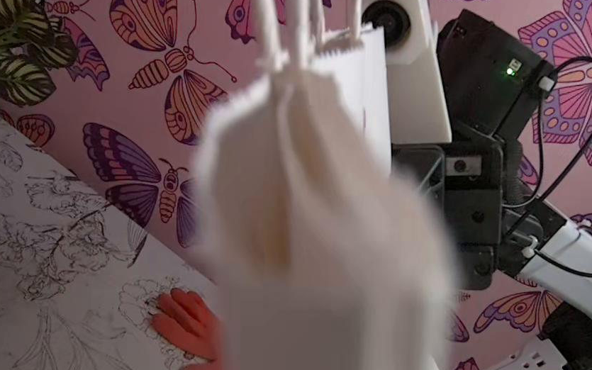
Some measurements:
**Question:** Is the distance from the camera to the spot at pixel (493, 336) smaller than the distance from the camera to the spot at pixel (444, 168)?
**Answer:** no

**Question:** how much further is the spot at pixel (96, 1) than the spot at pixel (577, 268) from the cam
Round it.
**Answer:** About 42cm further away.

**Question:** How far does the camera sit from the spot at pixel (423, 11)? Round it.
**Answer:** Its depth is about 21cm.

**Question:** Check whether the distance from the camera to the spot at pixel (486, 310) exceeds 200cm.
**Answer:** no

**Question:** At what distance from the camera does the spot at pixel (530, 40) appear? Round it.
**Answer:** Roughly 65cm from the viewpoint.

